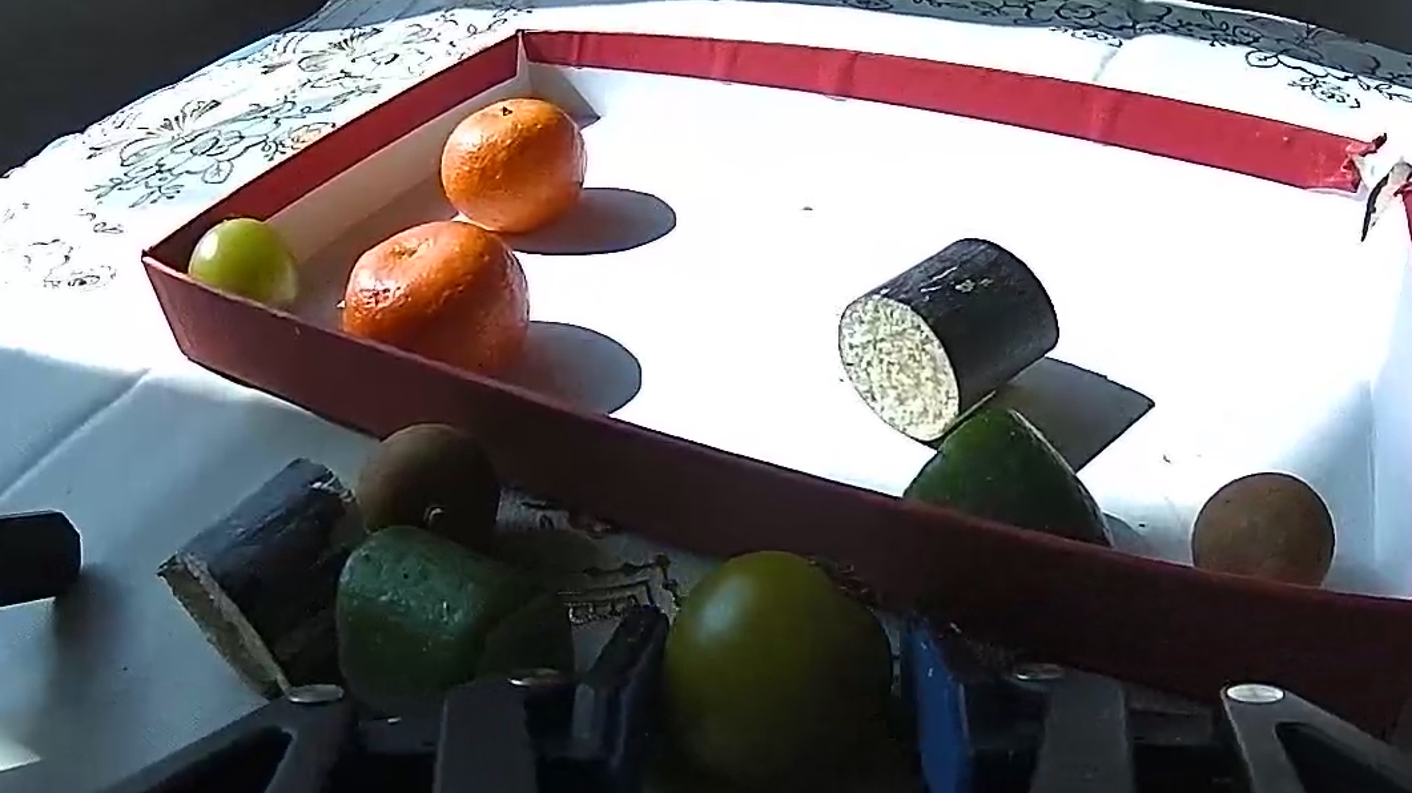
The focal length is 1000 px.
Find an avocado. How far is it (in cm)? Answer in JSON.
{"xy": [996, 470], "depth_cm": 16.4}
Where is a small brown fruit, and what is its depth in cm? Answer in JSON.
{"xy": [1270, 530], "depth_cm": 15.7}
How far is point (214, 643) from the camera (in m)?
0.163
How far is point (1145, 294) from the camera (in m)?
0.252
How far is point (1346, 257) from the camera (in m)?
0.261
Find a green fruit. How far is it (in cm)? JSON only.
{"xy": [775, 673], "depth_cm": 11.7}
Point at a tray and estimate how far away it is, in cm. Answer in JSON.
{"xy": [678, 398], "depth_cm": 22.6}
